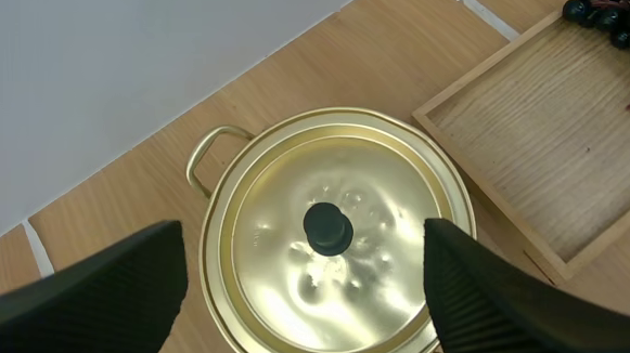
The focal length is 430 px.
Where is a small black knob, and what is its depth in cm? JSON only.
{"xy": [326, 225], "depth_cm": 23.3}
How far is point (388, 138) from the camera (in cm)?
28.0
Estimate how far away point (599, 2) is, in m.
0.34
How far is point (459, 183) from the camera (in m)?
0.26
